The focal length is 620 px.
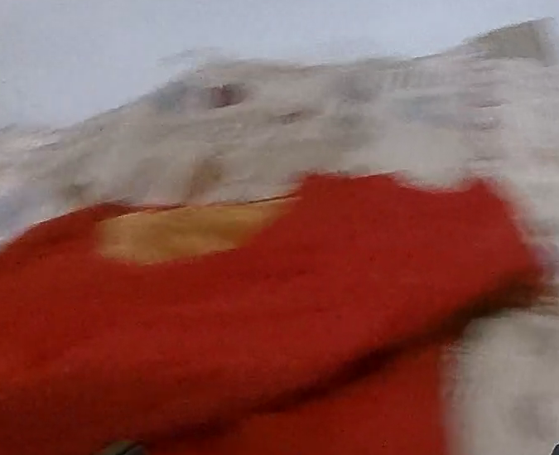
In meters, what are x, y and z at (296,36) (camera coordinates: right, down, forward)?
(0.033, -0.464, 1.453)

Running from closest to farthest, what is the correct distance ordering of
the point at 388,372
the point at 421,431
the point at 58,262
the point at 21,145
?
the point at 421,431, the point at 388,372, the point at 58,262, the point at 21,145

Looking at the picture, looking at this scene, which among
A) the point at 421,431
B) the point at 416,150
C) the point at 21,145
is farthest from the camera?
the point at 21,145

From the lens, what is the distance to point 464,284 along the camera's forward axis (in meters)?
0.30

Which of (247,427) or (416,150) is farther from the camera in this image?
(416,150)

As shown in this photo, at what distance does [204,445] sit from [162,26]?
1432mm

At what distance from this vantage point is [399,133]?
0.58 m

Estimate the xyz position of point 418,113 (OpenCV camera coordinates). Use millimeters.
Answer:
(138, -116, 608)

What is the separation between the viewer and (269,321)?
310mm

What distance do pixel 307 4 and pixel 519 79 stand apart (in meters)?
0.89

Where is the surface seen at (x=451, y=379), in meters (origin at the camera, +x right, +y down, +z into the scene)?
(0.076, 0.067, 0.262)

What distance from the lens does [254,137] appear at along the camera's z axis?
0.62 meters

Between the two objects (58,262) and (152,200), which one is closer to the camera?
(58,262)

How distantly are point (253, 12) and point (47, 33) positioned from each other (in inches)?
23.29

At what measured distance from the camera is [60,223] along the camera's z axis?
53.2 cm

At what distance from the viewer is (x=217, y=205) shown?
1.625ft

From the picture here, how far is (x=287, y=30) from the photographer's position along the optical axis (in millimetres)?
1452

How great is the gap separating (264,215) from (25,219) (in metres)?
0.32

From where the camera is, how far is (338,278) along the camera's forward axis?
34.2cm

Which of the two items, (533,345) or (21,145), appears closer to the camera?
(533,345)

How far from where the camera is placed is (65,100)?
5.368 ft

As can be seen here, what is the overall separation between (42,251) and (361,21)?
1102mm
